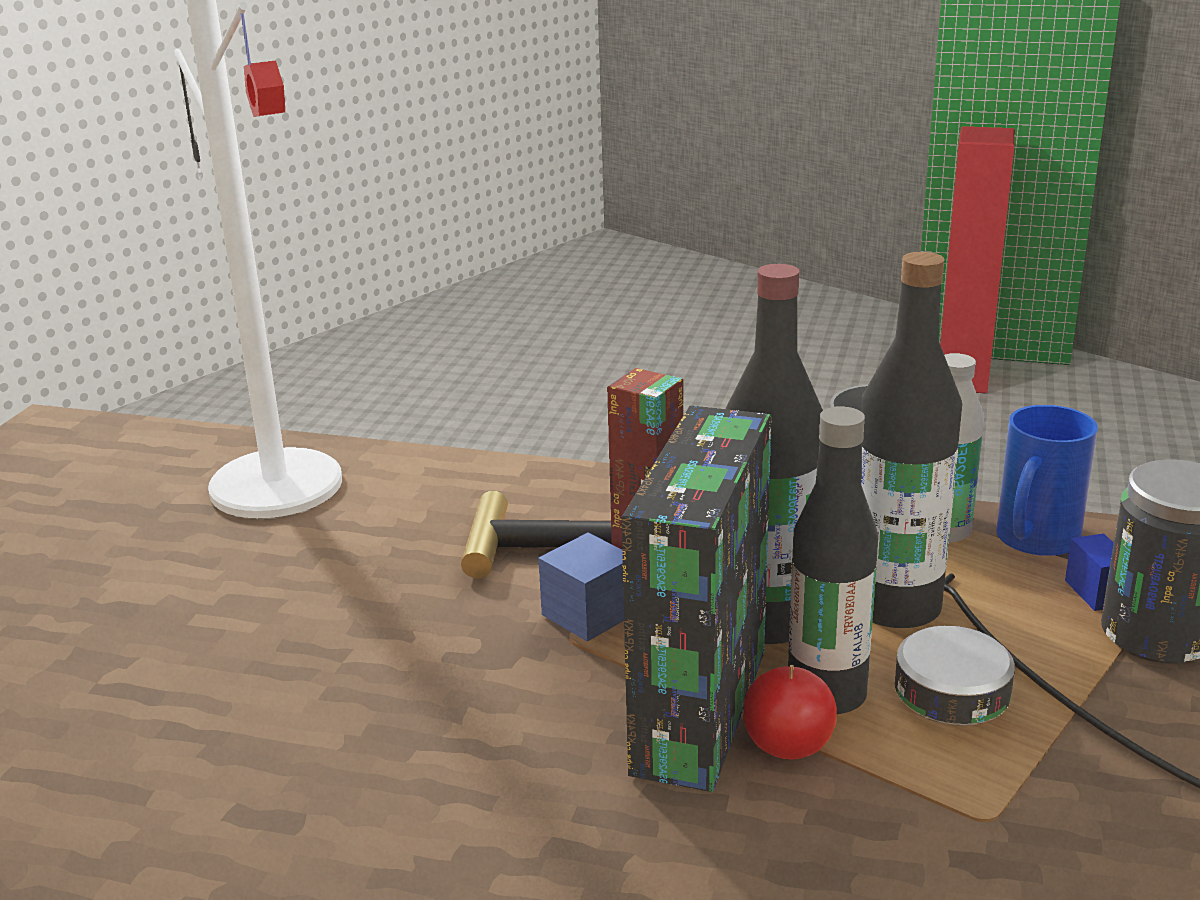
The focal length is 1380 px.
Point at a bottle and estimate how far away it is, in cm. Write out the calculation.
Position in the image: (835, 566)
Edge pixels: (792, 558), (876, 561)
Size in the image = sqrt((876 - 792)**2 + (561 - 558)**2) = 84 px
True size ~ 5.9 cm
Depth = focal length * true size / size in the image = 1380 * 5.9 / 84 = 96.9 cm
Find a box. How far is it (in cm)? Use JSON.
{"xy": [695, 594], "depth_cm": 87.9}
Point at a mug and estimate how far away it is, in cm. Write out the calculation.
Position in the image: (1045, 478)
Edge pixels: (1034, 554), (1056, 406)
Size in the image = sqrt((1056 - 1034)**2 + (554 - 406)**2) = 150 px
True size ~ 13.3 cm
Depth = focal length * true size / size in the image = 1380 * 13.3 / 150 = 122.4 cm
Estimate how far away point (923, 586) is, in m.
1.101
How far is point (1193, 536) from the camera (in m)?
1.005
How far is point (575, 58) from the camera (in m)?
4.620
